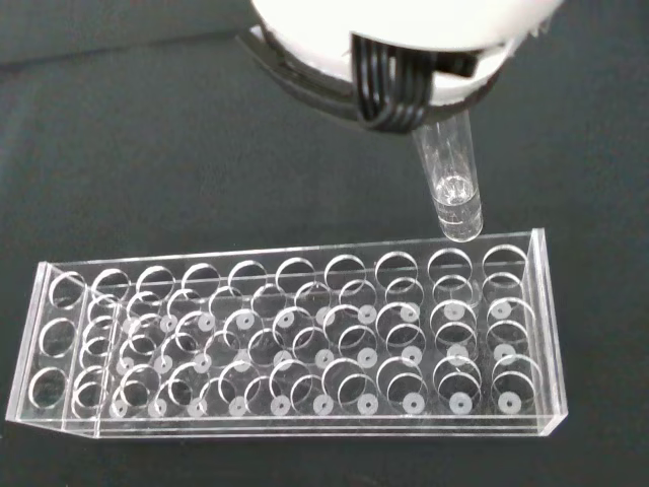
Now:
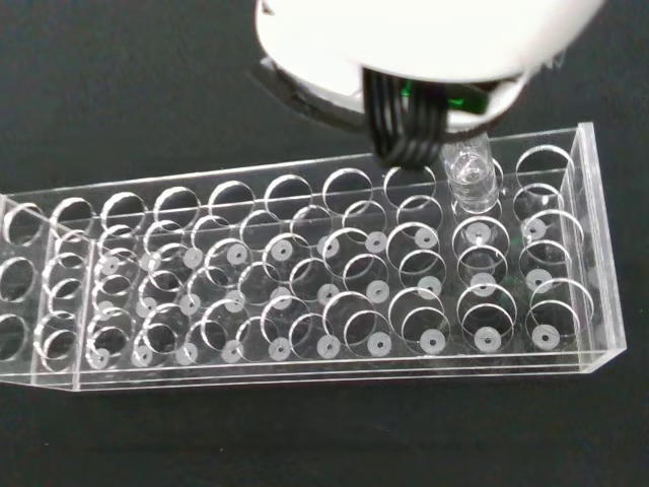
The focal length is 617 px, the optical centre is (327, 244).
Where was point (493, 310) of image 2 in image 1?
[464, 379]
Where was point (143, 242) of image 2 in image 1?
[166, 308]
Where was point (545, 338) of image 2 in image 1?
[509, 403]
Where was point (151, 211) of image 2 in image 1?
[179, 281]
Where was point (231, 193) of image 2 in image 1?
[248, 270]
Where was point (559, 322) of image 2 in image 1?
[521, 390]
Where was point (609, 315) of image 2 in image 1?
[555, 386]
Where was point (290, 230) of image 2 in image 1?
[295, 304]
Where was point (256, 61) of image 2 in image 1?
[269, 155]
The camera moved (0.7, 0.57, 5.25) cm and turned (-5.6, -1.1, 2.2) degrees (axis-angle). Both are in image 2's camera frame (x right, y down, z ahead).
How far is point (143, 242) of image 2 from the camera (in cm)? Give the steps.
Match in image 1: (166, 308)
Lens distortion: small
Without the rotation = (166, 308) rotated by (5.6, 1.1, -2.2) degrees = (181, 253)
Parallax in x = 181 - 143 = 38 px
Pixels from centre = 181 - 327 = -146 px
Depth = (focal length · move right - pixels from centre · move ahead) / parallax = (617 · 0.7 - (-146) · 5.25) / 38 = (431.9 - (-766.5)) / 38 = 1198.4 / 38 = 31.5 cm
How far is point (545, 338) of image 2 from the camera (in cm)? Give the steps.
Match in image 1: (509, 403)
Lens distortion: small
Without the rotation = (509, 403) rotated by (5.6, 1.1, -2.2) degrees = (523, 334)
Parallax in x = 523 - 545 = -22 px
Pixels from centre = 523 - 327 = 196 px
Depth = (focal length · move right - pixels from centre · move ahead) / parallax = (617 · 0.7 - 196 · 5.25) / (-22) = (431.9 - 1029) / (-22) = -597.1 / (-22) = 27.1 cm
